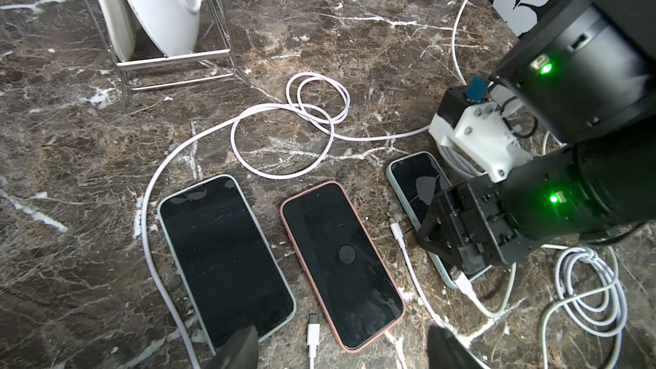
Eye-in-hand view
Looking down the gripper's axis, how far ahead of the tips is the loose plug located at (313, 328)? That'd be 0.096 m.
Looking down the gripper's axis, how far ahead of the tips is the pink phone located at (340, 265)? That'd be 0.139 m.
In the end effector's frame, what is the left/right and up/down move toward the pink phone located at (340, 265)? The gripper should go 0.001 m to the left and 0.091 m down.
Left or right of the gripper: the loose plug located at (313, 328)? The answer is left.
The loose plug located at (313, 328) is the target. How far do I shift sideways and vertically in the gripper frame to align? The in-plane displacement from the gripper axis to the loose plug located at (313, 328) amounts to 0.025 m to the left and 0.123 m down.
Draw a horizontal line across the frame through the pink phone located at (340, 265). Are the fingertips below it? Yes.
